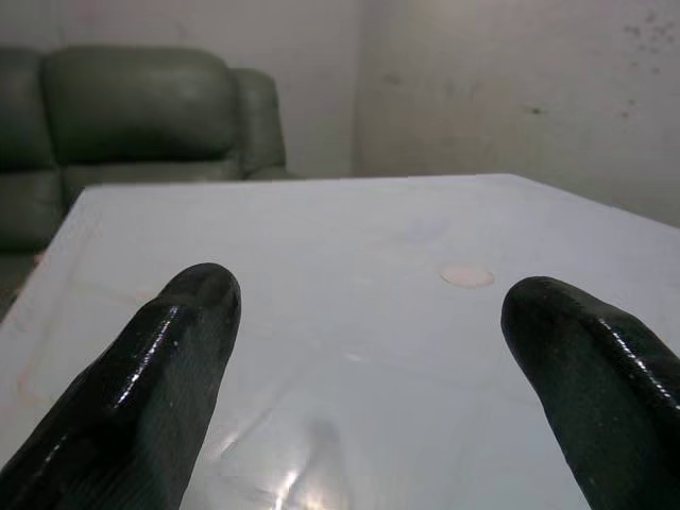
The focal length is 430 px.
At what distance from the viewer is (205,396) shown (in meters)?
0.08

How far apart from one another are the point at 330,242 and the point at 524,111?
0.72 meters

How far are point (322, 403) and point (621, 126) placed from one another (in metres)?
0.85

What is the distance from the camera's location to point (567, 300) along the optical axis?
0.270 ft

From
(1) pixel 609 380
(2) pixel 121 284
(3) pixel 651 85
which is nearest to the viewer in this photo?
(1) pixel 609 380

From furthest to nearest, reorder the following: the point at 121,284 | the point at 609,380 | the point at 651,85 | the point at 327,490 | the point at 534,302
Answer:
the point at 651,85
the point at 121,284
the point at 327,490
the point at 534,302
the point at 609,380

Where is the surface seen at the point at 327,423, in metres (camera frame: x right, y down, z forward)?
(-0.010, 0.096, 0.247)

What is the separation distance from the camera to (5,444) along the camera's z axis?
0.22 m

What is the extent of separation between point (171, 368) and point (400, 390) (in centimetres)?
23.0

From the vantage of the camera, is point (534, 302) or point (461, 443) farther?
point (461, 443)

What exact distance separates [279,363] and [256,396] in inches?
1.34

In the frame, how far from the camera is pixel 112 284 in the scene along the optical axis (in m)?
0.38

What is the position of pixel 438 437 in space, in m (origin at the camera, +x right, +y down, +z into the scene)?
(0.052, 0.102, 0.241)

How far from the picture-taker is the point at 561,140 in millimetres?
907

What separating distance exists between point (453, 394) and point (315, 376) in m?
0.09

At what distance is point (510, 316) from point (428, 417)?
0.18m

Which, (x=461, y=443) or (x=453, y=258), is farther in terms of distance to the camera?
(x=453, y=258)

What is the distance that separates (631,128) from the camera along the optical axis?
2.667ft

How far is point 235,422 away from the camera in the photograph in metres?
0.24

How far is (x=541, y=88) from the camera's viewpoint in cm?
93.7

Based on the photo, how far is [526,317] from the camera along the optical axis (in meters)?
0.09

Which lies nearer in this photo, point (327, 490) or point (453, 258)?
point (327, 490)

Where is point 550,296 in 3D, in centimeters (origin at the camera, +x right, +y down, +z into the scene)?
(4.1, 0.8, 8.6)
